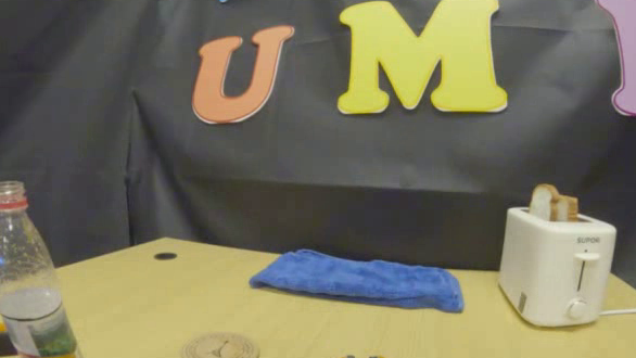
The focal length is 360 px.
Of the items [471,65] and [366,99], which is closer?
[471,65]

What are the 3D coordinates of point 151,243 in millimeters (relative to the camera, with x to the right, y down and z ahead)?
(-455, 183, 838)

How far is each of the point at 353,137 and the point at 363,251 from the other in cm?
27.3

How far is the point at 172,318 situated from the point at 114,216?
2.159 ft

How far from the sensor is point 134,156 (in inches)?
37.99

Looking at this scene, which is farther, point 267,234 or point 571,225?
point 267,234

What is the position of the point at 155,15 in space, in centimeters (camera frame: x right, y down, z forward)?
(-59.8, -66.5, 100.4)

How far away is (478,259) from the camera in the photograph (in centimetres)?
60.5

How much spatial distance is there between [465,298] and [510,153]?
12.17 inches

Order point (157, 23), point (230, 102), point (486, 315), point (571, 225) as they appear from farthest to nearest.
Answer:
point (157, 23), point (230, 102), point (486, 315), point (571, 225)

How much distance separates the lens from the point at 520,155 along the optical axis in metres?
0.549

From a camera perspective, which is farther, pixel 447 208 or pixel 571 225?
pixel 447 208

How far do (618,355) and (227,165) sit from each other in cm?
87.9

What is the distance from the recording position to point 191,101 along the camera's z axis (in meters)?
0.929

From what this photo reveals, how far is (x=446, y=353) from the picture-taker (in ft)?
1.094

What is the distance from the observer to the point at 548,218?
0.428m

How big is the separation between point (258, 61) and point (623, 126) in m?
0.840

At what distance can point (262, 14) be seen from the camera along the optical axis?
0.858 m

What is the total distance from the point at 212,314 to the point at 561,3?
900 millimetres

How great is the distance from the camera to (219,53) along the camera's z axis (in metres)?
0.899

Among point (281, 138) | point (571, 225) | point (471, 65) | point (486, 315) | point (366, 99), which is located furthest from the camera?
point (281, 138)

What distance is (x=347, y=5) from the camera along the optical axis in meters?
0.737

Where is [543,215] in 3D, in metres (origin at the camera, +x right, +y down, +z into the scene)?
(0.344, 0.058, 0.446)
